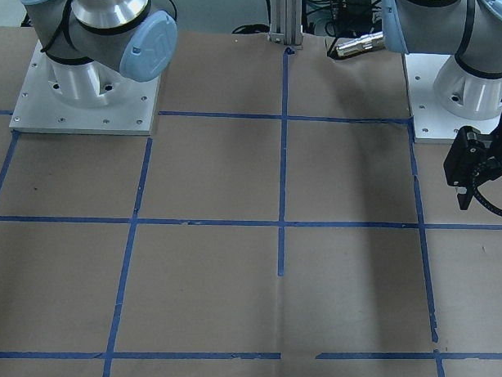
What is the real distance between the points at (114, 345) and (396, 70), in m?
0.76
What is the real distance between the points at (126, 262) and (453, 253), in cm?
53.6
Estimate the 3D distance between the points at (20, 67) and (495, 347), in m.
1.03
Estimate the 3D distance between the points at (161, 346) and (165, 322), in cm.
3.9
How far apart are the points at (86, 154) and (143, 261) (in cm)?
26.0
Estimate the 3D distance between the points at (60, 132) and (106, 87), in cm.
11.8
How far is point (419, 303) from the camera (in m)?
0.91
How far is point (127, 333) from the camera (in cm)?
86.1
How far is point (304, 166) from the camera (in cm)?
103.4
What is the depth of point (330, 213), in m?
0.98
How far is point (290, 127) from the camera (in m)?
1.08
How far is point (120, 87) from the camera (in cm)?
107.5
